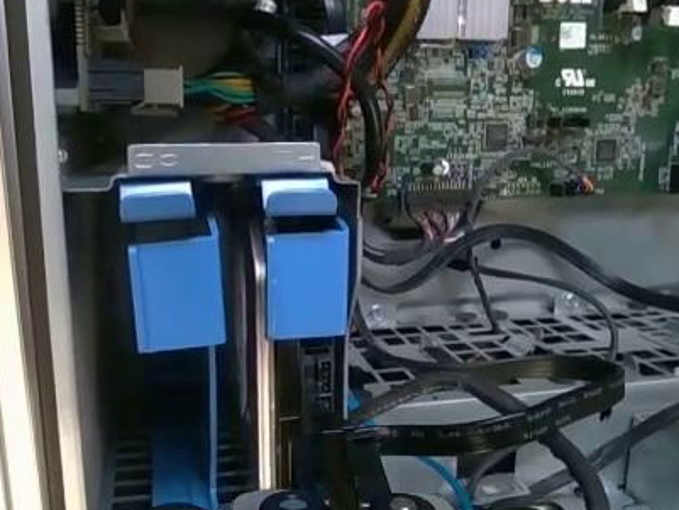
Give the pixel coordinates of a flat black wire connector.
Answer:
(363, 437)

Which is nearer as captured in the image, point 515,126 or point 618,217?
point 515,126

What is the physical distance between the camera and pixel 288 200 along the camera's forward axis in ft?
0.500

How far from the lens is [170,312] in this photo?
0.502 feet

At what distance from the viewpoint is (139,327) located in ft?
0.499

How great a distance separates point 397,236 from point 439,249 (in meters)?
0.021

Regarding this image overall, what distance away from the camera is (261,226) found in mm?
160

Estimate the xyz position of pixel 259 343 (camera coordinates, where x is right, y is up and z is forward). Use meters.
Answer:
(-0.020, -0.022, 0.168)

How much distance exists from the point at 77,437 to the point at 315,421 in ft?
0.199

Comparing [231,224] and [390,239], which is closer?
[231,224]

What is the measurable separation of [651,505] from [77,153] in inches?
9.45

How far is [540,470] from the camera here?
25.7cm

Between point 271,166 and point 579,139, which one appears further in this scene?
point 579,139

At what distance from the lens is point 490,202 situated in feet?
1.095

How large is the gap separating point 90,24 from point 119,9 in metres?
0.012

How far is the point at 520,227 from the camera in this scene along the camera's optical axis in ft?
1.107

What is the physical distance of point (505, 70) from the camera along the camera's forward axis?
31.1 cm

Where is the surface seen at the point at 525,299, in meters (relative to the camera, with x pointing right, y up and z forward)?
(0.094, -0.023, 0.352)
